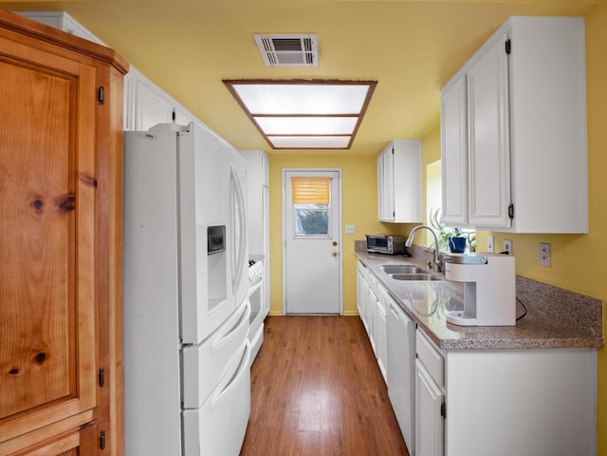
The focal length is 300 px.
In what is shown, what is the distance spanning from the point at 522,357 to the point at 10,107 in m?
1.97

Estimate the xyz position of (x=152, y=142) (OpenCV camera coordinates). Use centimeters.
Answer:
(-61, -34, 120)

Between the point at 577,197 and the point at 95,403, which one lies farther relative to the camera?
the point at 577,197

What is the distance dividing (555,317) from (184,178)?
1791 mm

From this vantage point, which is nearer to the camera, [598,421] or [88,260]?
[88,260]

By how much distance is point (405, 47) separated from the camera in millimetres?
1514

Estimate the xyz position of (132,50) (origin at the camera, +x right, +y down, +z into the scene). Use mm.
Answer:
(-888, -917, 1545)

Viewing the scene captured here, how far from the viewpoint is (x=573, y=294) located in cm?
132

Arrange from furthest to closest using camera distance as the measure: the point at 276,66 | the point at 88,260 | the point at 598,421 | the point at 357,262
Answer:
the point at 357,262 → the point at 276,66 → the point at 598,421 → the point at 88,260

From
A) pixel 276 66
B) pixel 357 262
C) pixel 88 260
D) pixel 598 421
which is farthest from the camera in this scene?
pixel 357 262

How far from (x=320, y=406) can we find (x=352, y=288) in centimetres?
223

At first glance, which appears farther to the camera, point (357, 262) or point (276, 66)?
point (357, 262)

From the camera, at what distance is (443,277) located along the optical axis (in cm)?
249

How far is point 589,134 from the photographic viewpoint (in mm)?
1248

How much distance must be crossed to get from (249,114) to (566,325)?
2402 millimetres

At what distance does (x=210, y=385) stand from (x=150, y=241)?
0.68m

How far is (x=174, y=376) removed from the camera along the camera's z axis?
47.4 inches

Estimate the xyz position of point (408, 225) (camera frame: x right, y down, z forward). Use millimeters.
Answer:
(1352, -31, 3842)

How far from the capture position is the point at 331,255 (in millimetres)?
4336

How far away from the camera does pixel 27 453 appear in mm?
896

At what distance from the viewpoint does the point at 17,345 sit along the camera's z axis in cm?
89

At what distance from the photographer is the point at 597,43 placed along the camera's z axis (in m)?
1.22

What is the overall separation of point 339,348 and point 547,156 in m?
2.57
